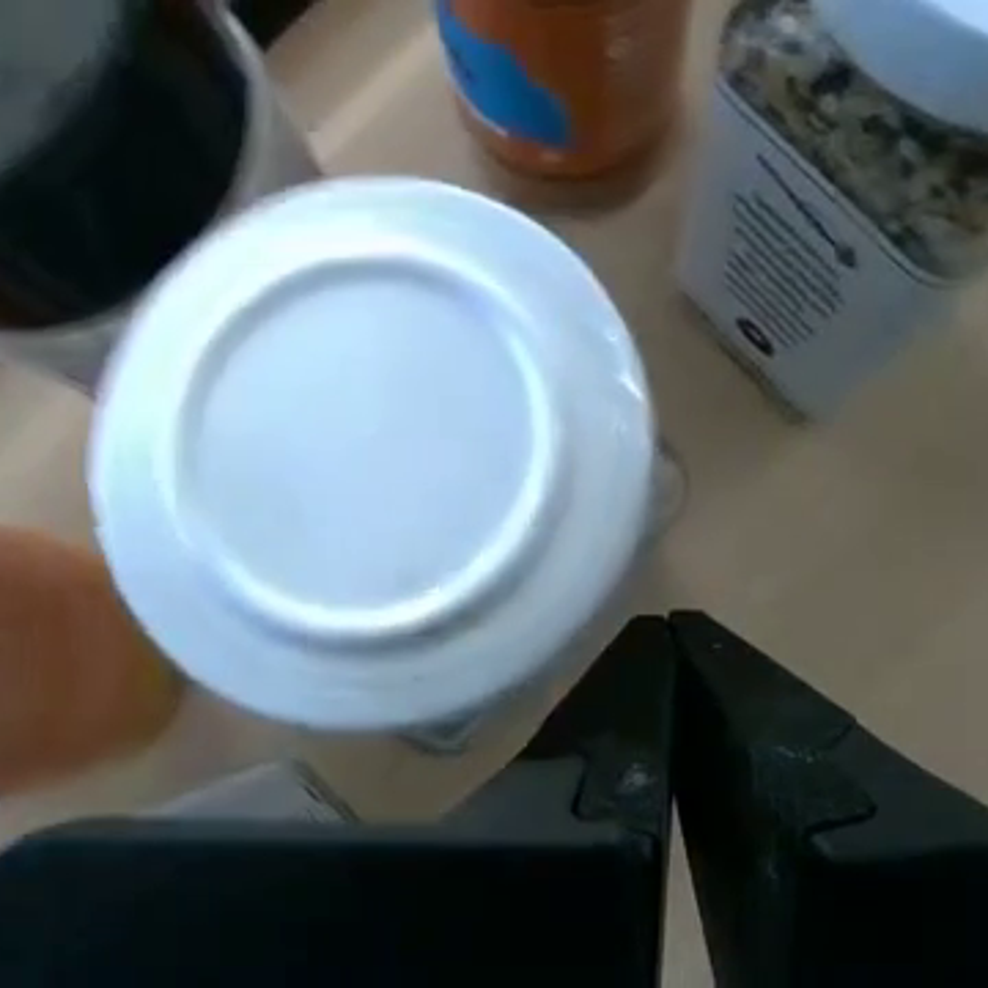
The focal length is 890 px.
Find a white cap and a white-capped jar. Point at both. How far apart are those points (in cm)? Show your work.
White cap: pixel (371, 443), depth ~ 6.8 cm
White-capped jar: pixel (909, 111), depth ~ 8.5 cm
Offset in the image plane ~ 5.8 cm
Depth offset = 8.5 - 6.8 = 1.7 cm
Distance = sqrt(offset in the image plane**2 + depth offset**2) = sqrt(5.8**2 + 1.7**2) = 6.0 cm
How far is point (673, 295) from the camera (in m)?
0.18
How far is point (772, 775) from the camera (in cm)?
6.7
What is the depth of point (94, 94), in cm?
7.5
